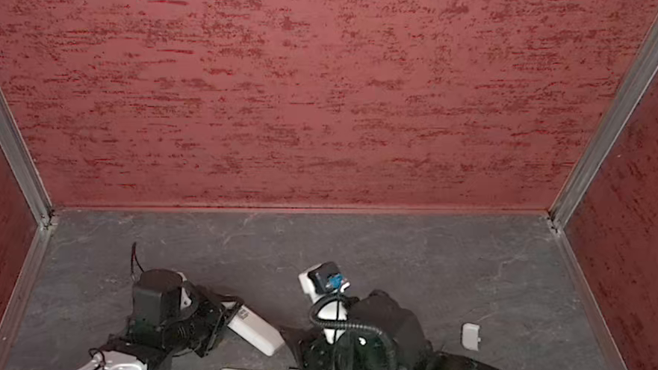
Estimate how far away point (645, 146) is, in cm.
100.7
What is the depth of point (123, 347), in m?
0.677
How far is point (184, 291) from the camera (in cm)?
74.7
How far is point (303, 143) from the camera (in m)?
1.126
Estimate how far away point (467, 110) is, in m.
1.070
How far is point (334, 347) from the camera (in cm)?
65.1
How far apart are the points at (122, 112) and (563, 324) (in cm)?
96.1
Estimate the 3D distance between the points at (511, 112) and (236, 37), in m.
0.558
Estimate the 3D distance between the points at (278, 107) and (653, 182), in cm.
70.4
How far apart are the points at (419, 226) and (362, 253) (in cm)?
15.7
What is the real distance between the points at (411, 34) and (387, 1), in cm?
7.6
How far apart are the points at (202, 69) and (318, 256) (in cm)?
44.3
